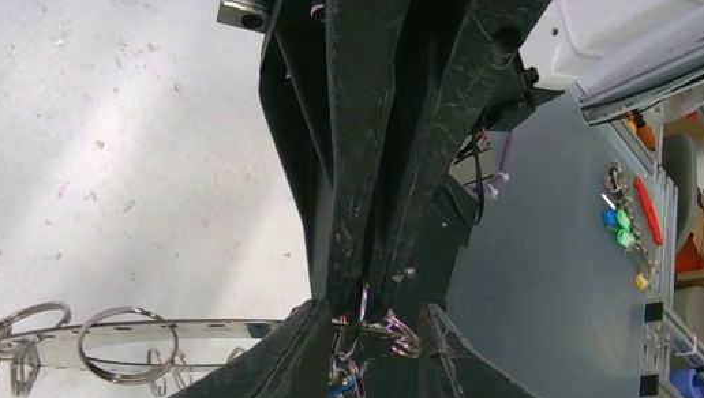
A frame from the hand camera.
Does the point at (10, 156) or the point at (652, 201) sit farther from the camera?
Comparing the point at (10, 156) with the point at (652, 201), the object at greater depth is the point at (652, 201).
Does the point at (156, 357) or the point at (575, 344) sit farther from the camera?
Comparing the point at (156, 357) with the point at (575, 344), the object at greater depth is the point at (575, 344).
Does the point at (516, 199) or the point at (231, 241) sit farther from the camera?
Comparing the point at (516, 199) with the point at (231, 241), the object at greater depth is the point at (516, 199).
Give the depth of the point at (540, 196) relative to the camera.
From the viewpoint of this photo, the point at (540, 196) is 0.735m away.
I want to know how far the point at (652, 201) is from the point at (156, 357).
Going straight from the point at (652, 201) to the point at (156, 357) covers 0.854m.
